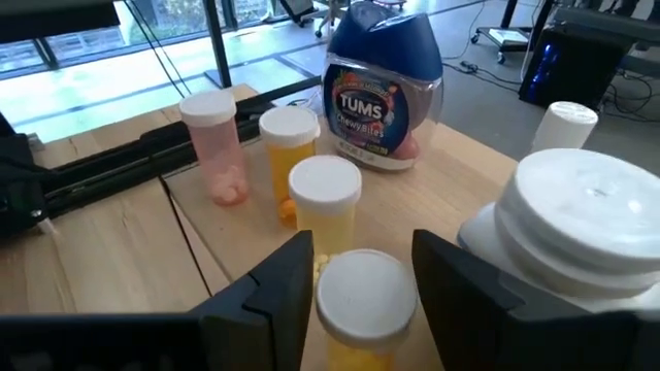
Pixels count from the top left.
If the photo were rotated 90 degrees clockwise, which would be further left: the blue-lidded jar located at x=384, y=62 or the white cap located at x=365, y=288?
The white cap.
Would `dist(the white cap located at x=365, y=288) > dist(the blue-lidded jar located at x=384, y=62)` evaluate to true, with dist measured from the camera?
No.
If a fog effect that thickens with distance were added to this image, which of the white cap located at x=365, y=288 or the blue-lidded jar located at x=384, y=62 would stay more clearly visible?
The white cap.
